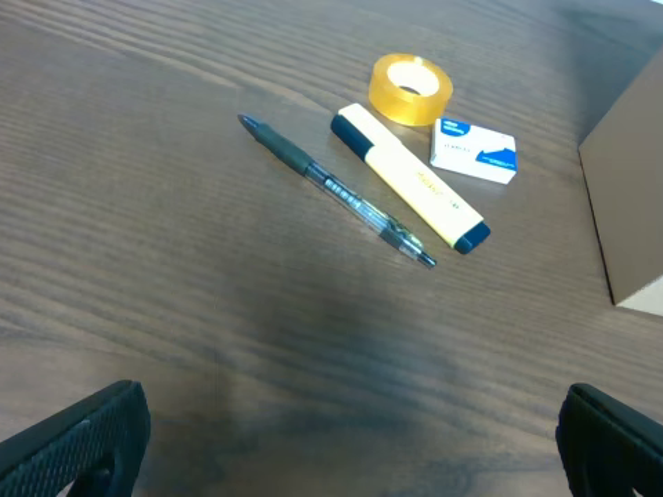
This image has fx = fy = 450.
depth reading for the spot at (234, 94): 0.286 m.
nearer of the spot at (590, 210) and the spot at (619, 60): The spot at (590, 210).
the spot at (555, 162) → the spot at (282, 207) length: 0.199 m.
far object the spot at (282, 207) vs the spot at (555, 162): The spot at (555, 162).
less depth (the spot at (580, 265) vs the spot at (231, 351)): The spot at (231, 351).
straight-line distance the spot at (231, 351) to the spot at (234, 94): 0.168 m.
